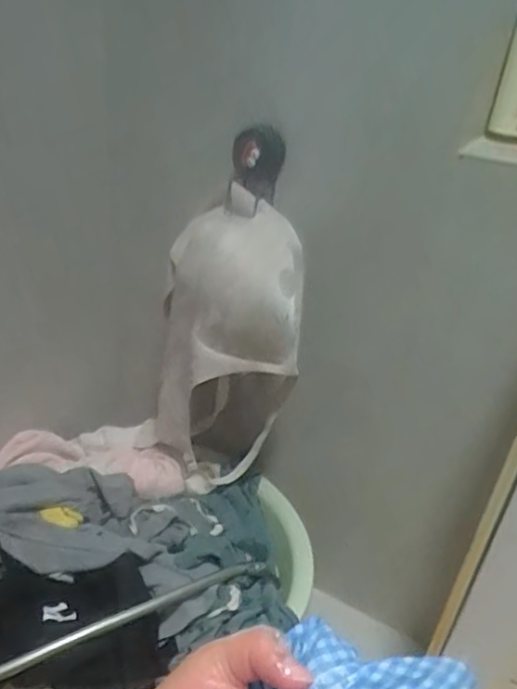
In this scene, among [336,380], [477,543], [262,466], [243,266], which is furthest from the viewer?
[262,466]

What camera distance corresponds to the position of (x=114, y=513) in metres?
0.835

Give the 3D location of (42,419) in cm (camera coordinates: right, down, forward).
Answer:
(-39.1, 13.7, 114.5)

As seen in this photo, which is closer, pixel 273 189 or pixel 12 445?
pixel 273 189

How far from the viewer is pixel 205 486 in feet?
3.015

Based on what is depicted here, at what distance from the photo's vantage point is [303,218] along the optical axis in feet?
2.568

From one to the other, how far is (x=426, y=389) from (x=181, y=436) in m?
0.324

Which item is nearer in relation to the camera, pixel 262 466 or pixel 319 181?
pixel 319 181

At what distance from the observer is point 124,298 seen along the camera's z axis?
38.58 inches

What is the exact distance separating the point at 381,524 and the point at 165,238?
0.514 m

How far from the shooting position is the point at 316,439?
2.952 ft

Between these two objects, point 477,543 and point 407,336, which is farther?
point 407,336

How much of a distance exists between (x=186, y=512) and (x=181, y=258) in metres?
0.333

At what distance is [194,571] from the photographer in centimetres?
76.5

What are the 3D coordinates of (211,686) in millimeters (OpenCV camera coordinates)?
(-20, 149, 265)

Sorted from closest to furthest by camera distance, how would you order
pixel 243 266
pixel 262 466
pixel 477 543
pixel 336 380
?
1. pixel 477 543
2. pixel 243 266
3. pixel 336 380
4. pixel 262 466

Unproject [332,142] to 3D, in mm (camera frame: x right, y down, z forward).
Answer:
(76, -209, 751)

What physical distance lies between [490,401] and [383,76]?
39.8 cm

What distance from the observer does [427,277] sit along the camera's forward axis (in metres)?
0.778

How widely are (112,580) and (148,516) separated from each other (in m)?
0.110

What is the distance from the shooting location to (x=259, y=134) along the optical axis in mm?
809

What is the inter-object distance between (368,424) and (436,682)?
1.951ft

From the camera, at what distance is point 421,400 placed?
85.5cm
